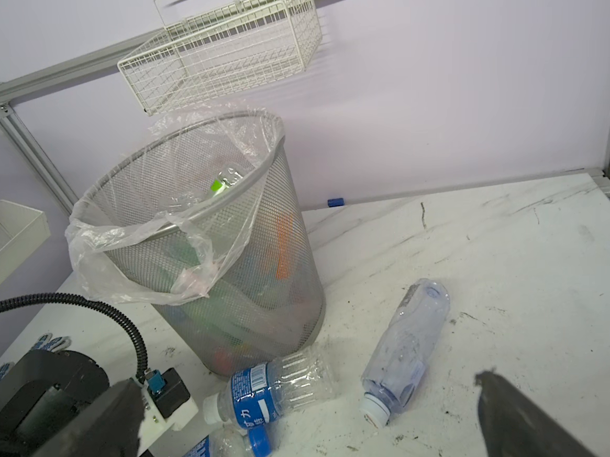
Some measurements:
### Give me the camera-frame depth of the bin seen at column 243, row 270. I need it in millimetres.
Somewhere near 391 millimetres.

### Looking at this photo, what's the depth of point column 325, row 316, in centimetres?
55.7 centimetres, roughly.

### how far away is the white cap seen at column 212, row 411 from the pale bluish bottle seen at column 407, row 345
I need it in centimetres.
Looks like 24.7 centimetres.

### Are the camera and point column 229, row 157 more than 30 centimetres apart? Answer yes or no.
yes

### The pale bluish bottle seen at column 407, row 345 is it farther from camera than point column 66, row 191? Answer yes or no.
no

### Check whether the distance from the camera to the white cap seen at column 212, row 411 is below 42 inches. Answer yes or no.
yes

